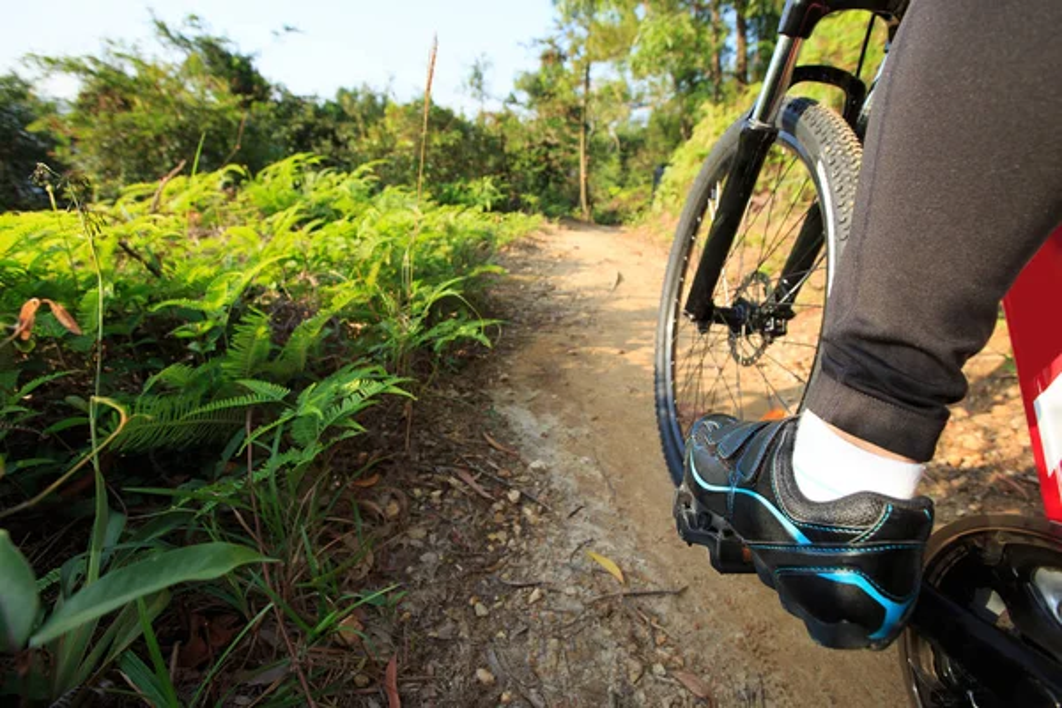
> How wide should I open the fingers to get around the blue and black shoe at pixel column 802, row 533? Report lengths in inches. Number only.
4.1
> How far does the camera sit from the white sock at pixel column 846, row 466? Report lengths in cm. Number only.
43.5
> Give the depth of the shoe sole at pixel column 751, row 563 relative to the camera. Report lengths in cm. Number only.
54.0
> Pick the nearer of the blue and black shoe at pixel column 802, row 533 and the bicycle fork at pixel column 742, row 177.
blue and black shoe
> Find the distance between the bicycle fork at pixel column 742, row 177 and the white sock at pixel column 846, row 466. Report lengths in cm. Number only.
42.2
